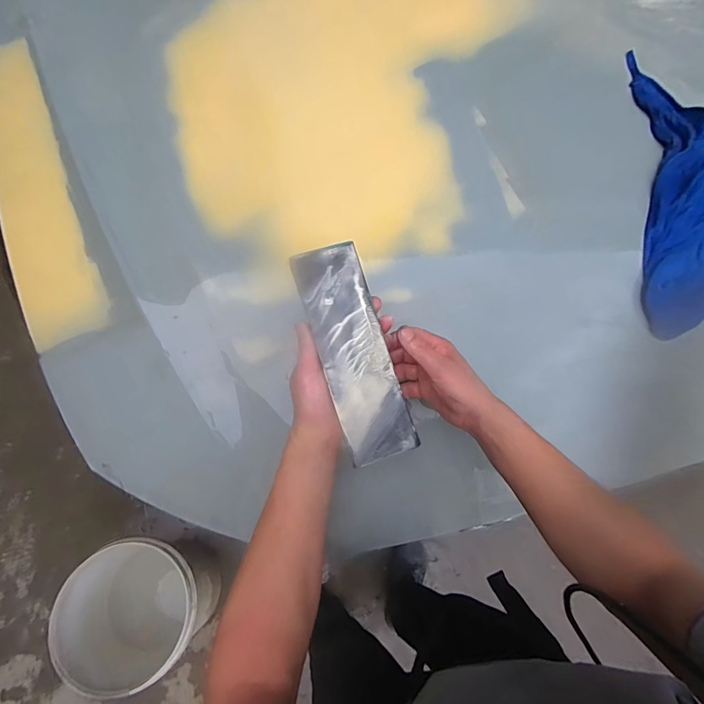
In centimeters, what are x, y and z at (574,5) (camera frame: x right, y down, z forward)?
(37.6, -58.5, 68.7)

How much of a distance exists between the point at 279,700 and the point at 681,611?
347 millimetres

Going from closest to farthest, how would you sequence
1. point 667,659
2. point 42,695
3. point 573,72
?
point 667,659 → point 573,72 → point 42,695

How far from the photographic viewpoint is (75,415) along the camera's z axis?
0.596m

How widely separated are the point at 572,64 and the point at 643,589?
764 millimetres

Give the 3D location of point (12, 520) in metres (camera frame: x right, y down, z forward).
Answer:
(-1.147, 0.572, 1.371)

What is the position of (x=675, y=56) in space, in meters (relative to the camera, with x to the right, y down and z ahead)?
(0.573, -0.524, 0.720)

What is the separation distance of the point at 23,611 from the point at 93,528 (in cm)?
27.7

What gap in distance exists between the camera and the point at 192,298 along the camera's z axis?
0.572 metres

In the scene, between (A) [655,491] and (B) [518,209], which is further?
(A) [655,491]

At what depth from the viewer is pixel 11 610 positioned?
1.276 meters

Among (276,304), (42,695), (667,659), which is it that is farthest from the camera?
(42,695)

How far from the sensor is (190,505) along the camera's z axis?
1.893 feet

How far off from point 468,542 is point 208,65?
1465 millimetres

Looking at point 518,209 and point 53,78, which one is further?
point 53,78

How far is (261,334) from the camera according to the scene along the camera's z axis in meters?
0.571

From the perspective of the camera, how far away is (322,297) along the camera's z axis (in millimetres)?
426

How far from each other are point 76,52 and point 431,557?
1587mm

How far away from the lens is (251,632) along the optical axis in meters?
0.337

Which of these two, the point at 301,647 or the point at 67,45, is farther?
the point at 67,45

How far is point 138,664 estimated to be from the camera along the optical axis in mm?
1093

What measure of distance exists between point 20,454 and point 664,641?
181.0 centimetres

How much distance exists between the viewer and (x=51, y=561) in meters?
1.352
